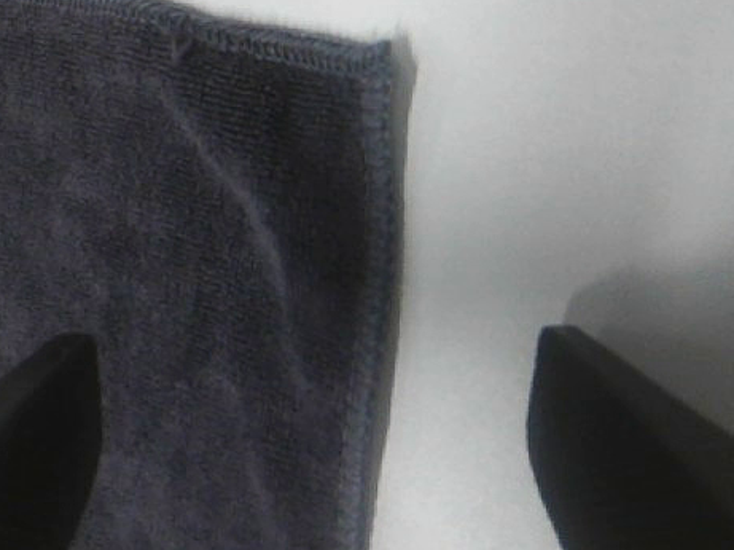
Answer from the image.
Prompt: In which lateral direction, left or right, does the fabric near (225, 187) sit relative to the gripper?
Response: Left

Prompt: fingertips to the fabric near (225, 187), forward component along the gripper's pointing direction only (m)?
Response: 0.048 m

